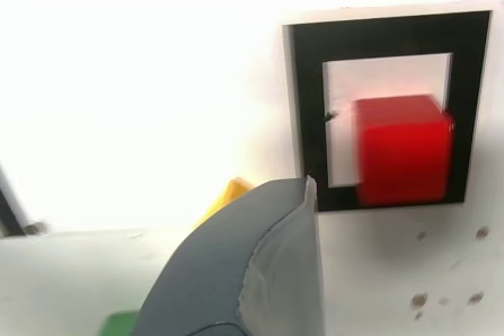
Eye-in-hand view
Determine whether the red cube at (401, 132) is wider than 20 millimetres. Answer: yes
Now find how far the red cube at (401, 132) is from the black strip at (457, 34). Answer: 62 millimetres
What's the depth to the black strip at (457, 34)? Answer: 212 millimetres
